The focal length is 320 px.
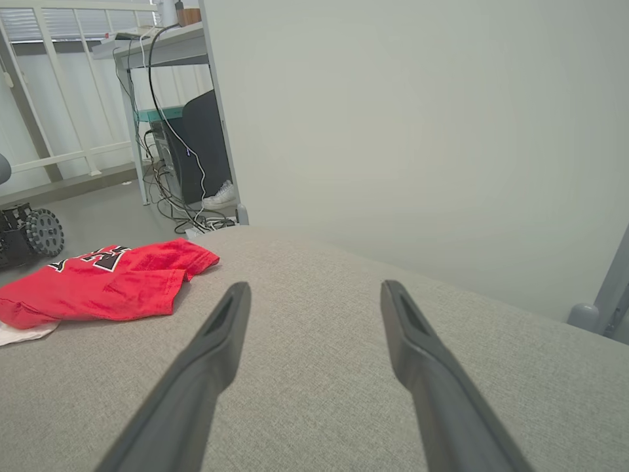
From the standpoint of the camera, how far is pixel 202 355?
2.91 inches

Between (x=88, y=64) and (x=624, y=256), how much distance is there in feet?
9.91

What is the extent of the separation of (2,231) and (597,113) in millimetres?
1893

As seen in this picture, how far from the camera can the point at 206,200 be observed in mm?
1823

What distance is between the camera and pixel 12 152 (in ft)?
6.85

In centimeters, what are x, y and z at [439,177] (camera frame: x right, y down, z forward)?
(24.5, -11.4, 65.0)

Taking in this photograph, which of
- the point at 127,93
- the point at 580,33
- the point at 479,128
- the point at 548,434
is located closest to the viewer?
the point at 548,434

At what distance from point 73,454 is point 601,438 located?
397mm

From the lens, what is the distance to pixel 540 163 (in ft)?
1.75

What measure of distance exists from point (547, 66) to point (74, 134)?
2837 mm

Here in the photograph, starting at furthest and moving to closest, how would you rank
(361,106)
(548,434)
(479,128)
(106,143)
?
(106,143) → (361,106) → (479,128) → (548,434)

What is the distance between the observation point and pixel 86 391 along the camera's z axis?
28.4cm

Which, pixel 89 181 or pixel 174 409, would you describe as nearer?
pixel 174 409

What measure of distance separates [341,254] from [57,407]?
1.286 feet

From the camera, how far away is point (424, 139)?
2.105ft

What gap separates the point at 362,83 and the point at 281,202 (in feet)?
1.37

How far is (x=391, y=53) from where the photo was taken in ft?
2.06

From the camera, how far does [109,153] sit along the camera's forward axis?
2544 millimetres

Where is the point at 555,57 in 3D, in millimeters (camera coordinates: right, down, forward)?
(347, -257, 475)

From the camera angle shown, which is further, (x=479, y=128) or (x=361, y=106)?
(x=361, y=106)

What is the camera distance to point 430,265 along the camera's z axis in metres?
0.73

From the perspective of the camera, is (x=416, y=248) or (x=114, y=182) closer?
(x=416, y=248)

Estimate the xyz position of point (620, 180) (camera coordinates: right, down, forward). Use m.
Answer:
(0.450, -0.082, 0.472)
